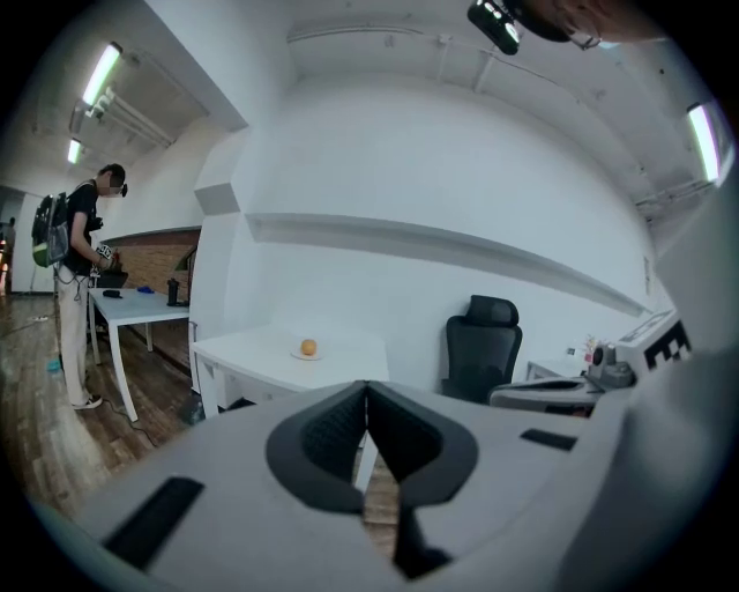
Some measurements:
**Question:** Please give distance of the surface at column 521, row 363 from the plate seen at column 308, row 356.
Options: 806 mm | 2713 mm | 1478 mm
**Answer:** 1478 mm

**Question:** For this image, is the plate seen at column 308, row 356 less than 2000 mm away from the camera?
Options: No | Yes
**Answer:** Yes

**Question:** How far away from the viewer does the surface at column 355, row 282 sit?
Options: 1088 mm | 1886 mm | 3270 mm
**Answer:** 1088 mm

**Question:** What is the direct line distance between the surface at column 343, row 275 and the surface at column 247, row 324?
Options: 1461 mm | 807 mm | 246 mm | 446 mm
**Answer:** 807 mm

